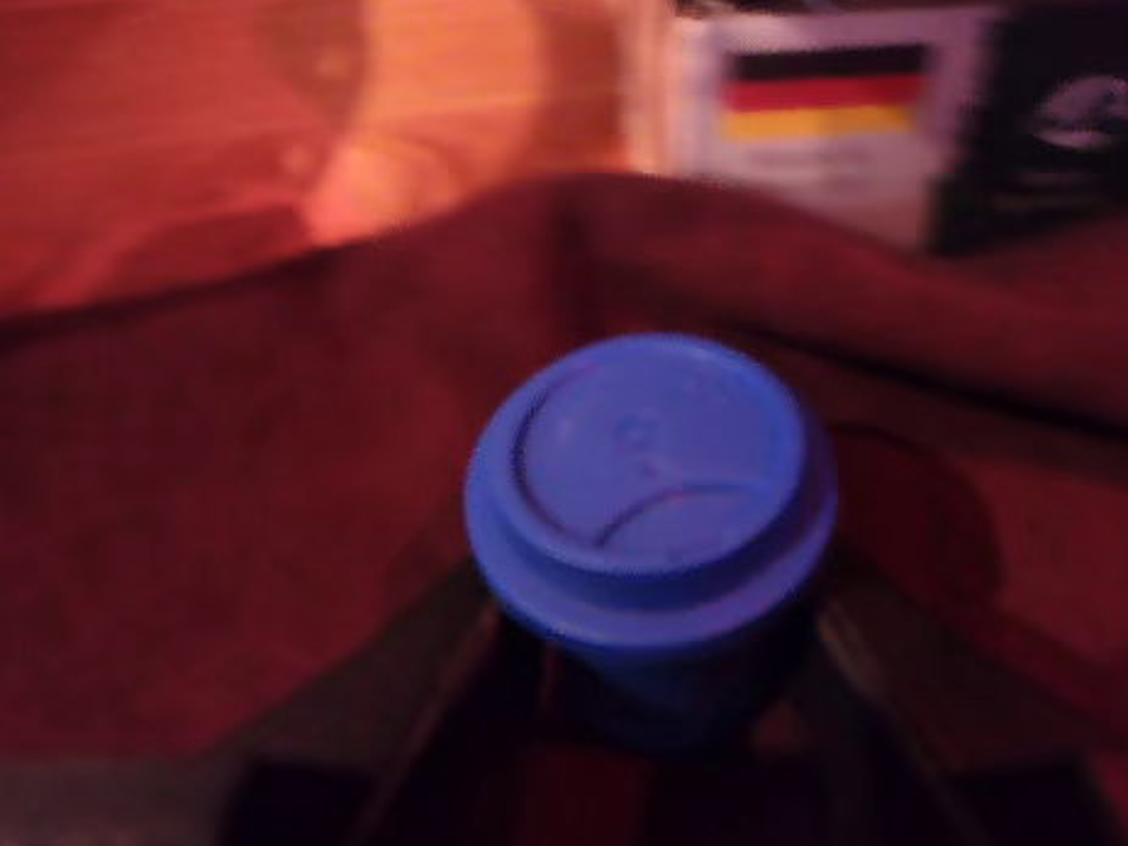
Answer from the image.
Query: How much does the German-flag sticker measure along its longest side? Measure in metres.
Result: 0.026 m
